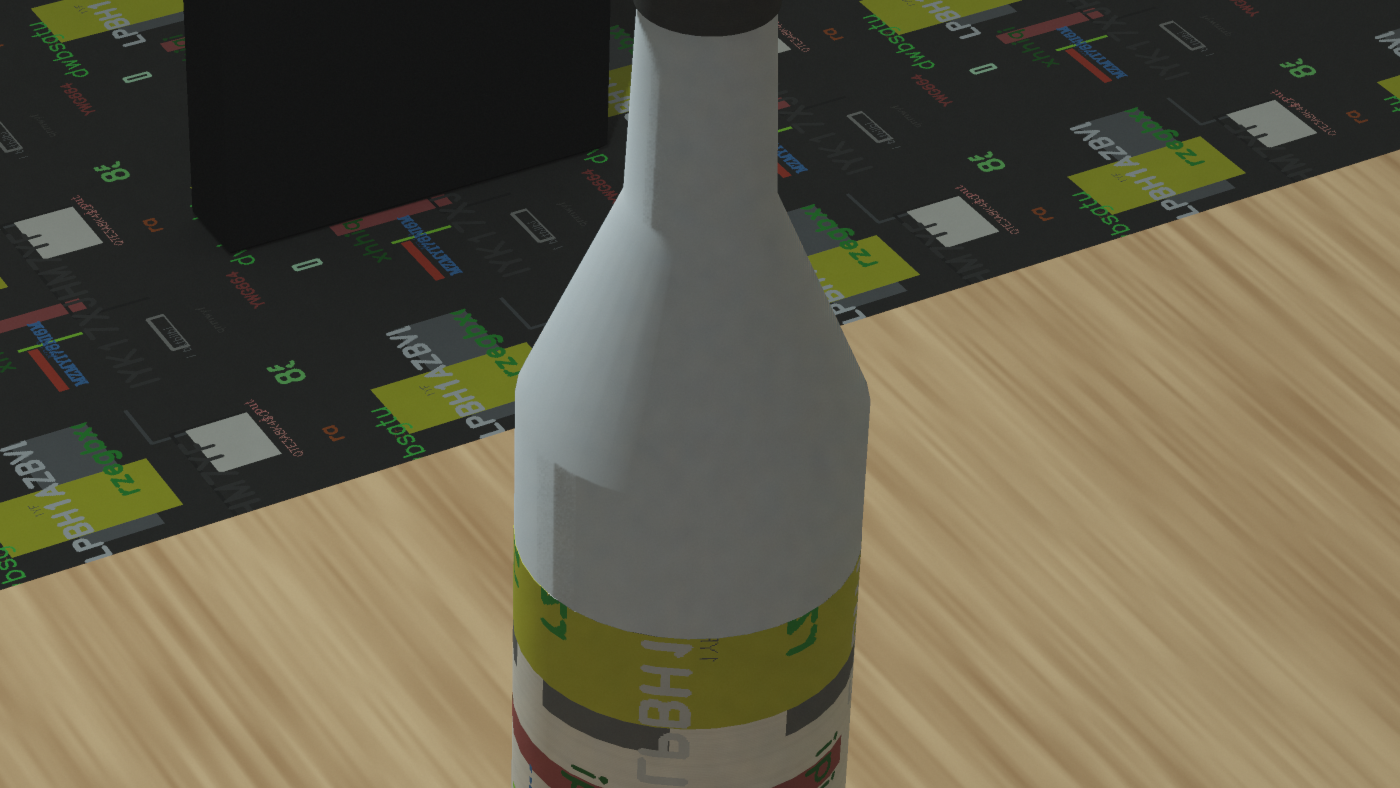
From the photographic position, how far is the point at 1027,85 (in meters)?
2.656

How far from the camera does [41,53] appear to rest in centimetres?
265.1

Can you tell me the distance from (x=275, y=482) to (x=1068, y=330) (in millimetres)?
1075

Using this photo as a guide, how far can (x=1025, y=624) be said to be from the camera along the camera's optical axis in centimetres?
116.9

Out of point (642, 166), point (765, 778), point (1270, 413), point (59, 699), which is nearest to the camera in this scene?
point (642, 166)

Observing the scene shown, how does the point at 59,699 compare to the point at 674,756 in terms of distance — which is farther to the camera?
the point at 59,699

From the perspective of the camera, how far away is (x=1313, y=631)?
46.07 inches

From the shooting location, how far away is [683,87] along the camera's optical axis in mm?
869

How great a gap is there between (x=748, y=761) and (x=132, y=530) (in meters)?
1.358

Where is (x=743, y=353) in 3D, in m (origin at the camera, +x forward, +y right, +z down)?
(0.894, 0.009, -0.008)

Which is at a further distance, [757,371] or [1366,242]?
[1366,242]

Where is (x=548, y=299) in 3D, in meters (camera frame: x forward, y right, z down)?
(2.451, -0.085, -0.053)

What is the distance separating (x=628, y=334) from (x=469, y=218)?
1.628 m

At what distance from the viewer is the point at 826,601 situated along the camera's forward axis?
0.932 metres

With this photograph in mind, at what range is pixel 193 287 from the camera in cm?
245.0

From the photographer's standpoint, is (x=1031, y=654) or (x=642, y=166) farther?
(x=1031, y=654)

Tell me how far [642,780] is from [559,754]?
21mm

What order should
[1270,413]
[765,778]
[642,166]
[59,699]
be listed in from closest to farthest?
1. [642,166]
2. [765,778]
3. [59,699]
4. [1270,413]

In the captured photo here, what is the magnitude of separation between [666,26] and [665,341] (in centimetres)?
6.9

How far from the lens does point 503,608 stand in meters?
1.167

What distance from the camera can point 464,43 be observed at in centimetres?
248.2

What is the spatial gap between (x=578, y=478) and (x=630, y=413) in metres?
0.019

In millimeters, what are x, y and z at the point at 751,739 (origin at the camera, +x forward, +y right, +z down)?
(939, 11, 75)
